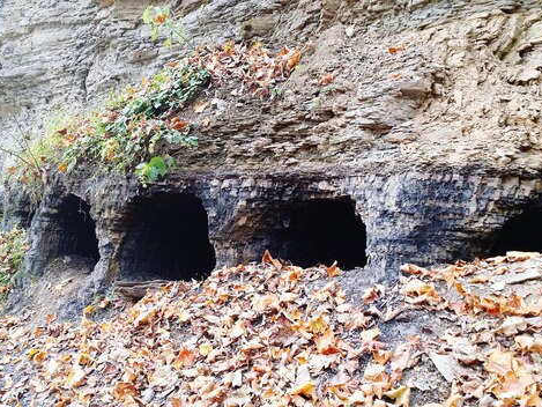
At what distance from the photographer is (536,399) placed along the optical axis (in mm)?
2410

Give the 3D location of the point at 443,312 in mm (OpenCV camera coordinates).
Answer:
(1241, 788, 3318)

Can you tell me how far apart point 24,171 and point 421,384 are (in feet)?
25.4

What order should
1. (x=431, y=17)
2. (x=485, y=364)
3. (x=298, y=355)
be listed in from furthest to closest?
(x=431, y=17) → (x=298, y=355) → (x=485, y=364)

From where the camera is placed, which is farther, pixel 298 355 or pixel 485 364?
pixel 298 355

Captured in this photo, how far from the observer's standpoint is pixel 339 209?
597 cm

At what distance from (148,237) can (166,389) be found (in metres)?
3.45

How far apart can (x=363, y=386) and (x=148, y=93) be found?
522cm

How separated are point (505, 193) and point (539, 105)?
0.97m

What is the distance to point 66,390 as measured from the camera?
4192 mm

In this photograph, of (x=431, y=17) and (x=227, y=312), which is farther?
(x=431, y=17)

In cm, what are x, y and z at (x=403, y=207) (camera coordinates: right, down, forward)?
(122, 4, 423)

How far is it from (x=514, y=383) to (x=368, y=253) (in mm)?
2037

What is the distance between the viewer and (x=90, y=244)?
27.9ft

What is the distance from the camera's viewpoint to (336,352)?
3.23 m

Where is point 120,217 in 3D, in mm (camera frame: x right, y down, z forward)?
(-2069, 199, 6255)

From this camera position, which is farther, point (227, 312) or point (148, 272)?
point (148, 272)

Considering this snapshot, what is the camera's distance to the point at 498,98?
437 cm

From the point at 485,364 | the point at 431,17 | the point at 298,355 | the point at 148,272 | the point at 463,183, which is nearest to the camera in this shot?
the point at 485,364

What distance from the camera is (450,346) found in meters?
2.95

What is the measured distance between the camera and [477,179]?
13.2ft

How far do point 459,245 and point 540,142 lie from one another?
1.14 meters

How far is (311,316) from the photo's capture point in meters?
3.75
